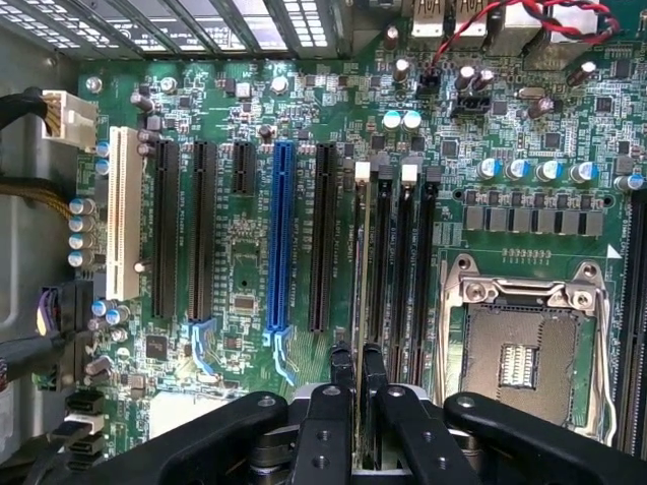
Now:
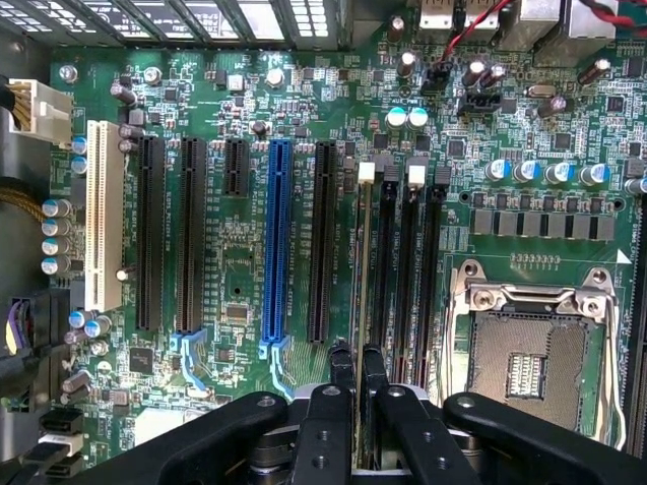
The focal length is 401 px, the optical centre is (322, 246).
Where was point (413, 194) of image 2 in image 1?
[407, 192]
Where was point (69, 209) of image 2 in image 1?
[93, 208]
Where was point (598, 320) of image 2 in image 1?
[589, 313]
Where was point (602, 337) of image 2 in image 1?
[593, 329]
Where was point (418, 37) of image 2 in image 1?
[413, 44]
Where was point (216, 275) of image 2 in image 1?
[225, 268]
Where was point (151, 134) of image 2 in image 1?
[167, 138]
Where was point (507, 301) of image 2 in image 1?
[499, 294]
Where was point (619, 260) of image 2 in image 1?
[609, 255]
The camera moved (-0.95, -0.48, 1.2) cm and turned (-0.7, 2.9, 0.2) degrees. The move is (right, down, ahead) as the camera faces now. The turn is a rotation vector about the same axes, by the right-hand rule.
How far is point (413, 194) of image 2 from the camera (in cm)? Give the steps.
In image 1: (407, 192)
Lens distortion: small
Corrected for the turn = (407, 192) rotated by (0.7, -2.9, -0.2) degrees = (386, 187)
Disparity in x = 386 - 413 = -27 px
Pixels from centre = 386 - 322 = 64 px
Depth = (focal length · move right - pixels from centre · move ahead) / disparity = (401 · (-0.95) - 64 · 1.2) / (-27) = (-380.95 - 76.8) / (-27) = -457.75 / (-27) = 17.0 cm
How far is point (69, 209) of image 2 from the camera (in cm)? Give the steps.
In image 1: (93, 208)
Lens distortion: small
Corrected for the turn = (93, 208) rotated by (0.7, -2.9, -0.2) degrees = (65, 203)
Disparity in y = 203 - 209 = -6 px, too small to triangulate
Depth ≈ 19.1 cm
